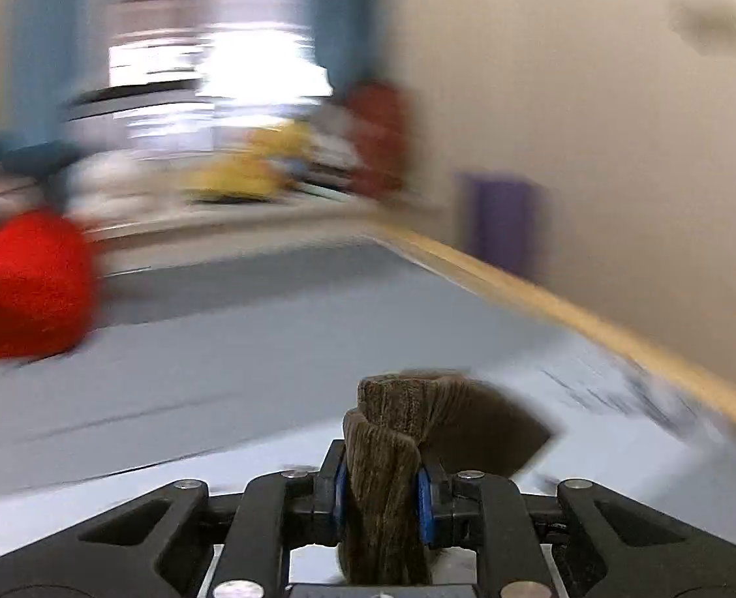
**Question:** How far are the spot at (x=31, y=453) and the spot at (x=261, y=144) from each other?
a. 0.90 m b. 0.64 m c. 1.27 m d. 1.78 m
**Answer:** c

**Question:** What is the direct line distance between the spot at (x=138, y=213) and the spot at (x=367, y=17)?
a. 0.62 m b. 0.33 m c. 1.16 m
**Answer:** c

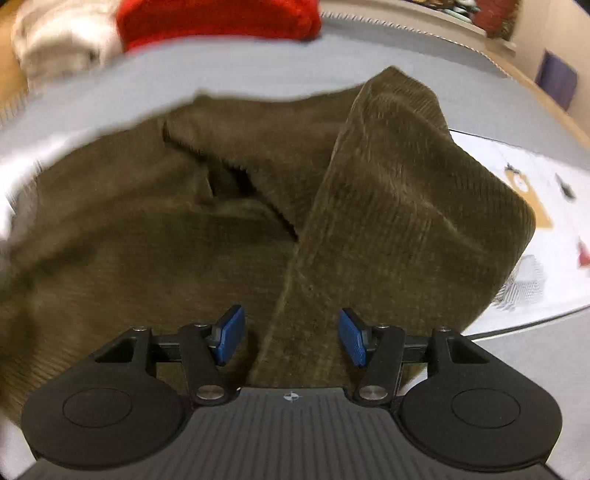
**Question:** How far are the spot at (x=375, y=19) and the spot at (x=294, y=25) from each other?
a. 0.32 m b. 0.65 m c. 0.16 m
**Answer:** b

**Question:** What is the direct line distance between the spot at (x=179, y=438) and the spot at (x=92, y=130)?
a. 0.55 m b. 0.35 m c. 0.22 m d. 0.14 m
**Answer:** a

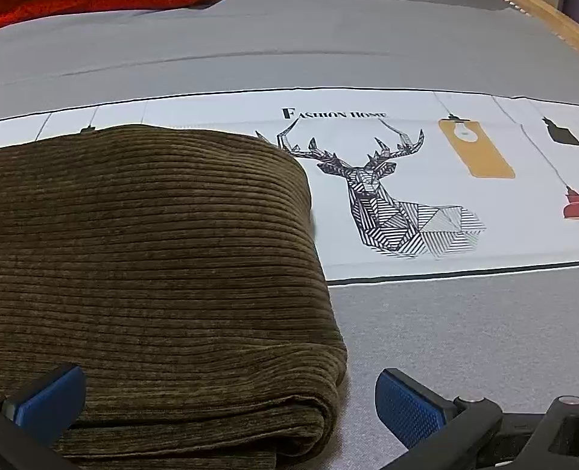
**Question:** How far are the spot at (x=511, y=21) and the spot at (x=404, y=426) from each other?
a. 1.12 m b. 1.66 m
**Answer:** a

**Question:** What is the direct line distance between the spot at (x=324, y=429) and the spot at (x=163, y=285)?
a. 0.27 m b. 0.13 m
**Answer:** b

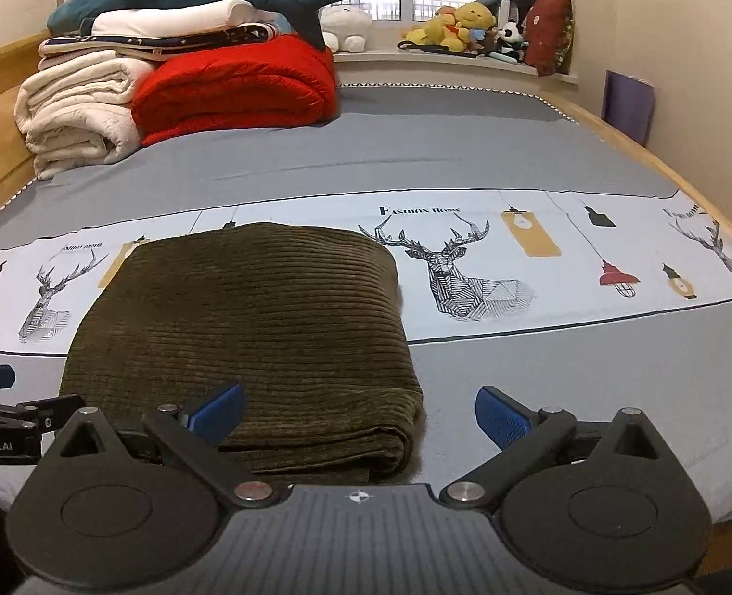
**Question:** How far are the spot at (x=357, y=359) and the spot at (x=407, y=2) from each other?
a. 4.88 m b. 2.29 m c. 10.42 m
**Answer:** b

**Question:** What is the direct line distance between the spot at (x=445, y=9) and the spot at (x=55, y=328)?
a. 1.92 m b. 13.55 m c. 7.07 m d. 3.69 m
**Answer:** a

